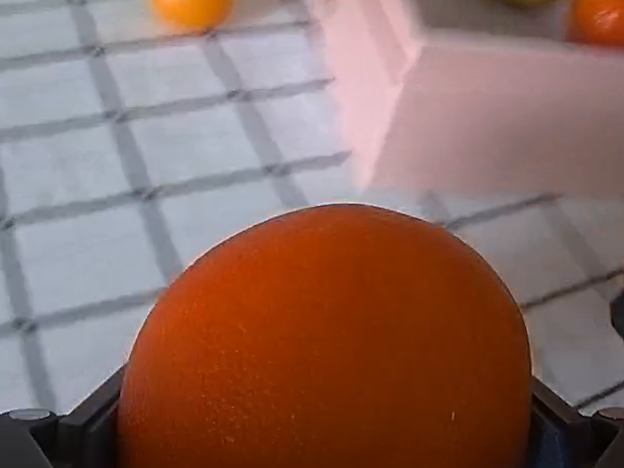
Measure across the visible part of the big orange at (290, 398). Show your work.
Physical span ~ 6.3 cm
Endpoints: (115, 411), (536, 382)
Apparent span = sqrt((536 - 115)**2 + (411 - 382)**2) = 422 px
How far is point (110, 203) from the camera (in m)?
0.234
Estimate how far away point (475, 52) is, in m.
0.219
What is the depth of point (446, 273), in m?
0.110
